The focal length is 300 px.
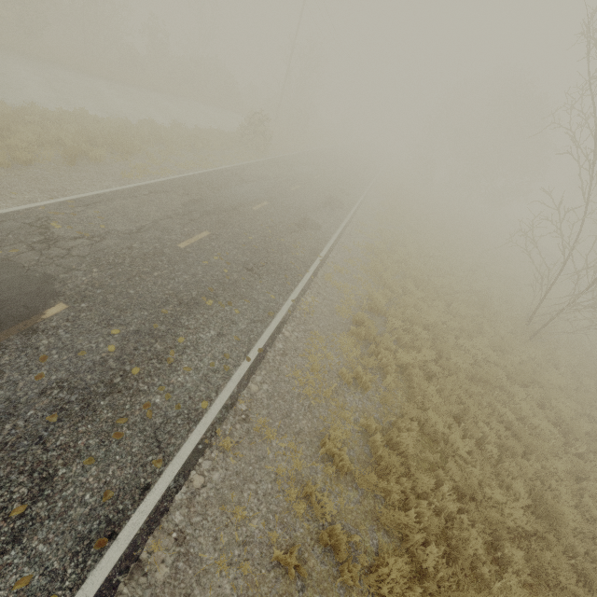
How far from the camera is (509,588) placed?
5.01 meters

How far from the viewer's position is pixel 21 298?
18.6 feet

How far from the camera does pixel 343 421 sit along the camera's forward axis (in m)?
6.58

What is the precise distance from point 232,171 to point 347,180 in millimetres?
12223

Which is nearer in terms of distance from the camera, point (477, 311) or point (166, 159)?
point (477, 311)

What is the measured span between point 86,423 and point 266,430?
9.65ft

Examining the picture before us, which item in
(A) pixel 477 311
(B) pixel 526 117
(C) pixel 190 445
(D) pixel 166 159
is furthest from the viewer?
(B) pixel 526 117

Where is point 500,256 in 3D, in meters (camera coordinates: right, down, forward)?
(16.72, -3.44, 24.72)

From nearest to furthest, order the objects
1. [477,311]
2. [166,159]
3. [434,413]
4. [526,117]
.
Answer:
1. [434,413]
2. [477,311]
3. [166,159]
4. [526,117]

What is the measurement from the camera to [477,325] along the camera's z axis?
1259 centimetres

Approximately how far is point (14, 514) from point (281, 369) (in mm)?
4670

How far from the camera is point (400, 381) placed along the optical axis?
8492mm

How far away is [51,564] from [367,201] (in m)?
24.0

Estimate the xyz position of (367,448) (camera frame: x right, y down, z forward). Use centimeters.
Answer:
(147, 316, 629)

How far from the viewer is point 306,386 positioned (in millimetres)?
6934

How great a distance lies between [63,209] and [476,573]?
12.6 m

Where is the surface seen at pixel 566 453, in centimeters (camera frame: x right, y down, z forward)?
(785, 455, 874)

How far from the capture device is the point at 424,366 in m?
9.61

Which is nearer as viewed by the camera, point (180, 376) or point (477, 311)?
point (180, 376)

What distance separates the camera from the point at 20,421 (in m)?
4.22

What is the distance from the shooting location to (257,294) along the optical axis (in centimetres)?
859

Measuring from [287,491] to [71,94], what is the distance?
2452cm

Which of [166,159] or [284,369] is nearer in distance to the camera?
[284,369]
